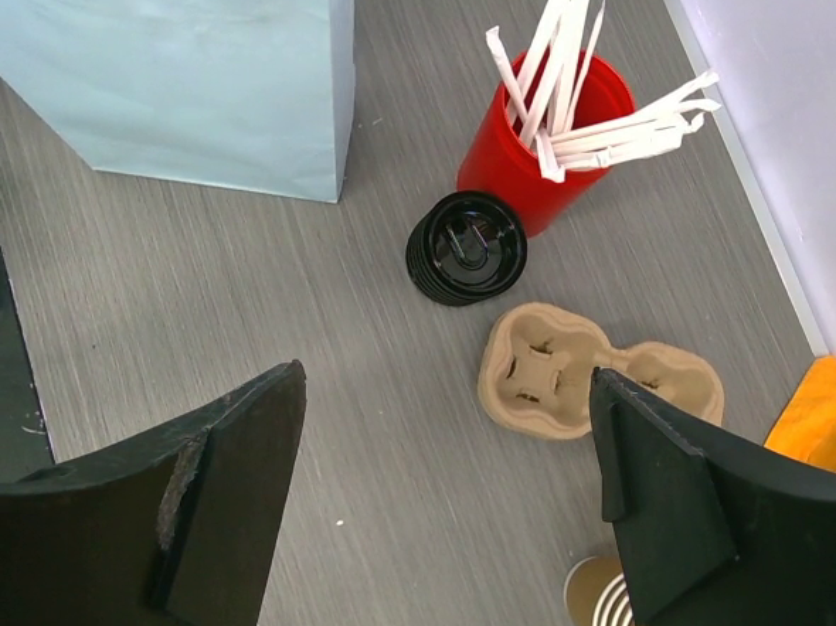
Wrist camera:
lateral correction for the red cup ... Right
the red cup forward offset from the jaw tips along the gripper's pointing direction ... 0.28 m
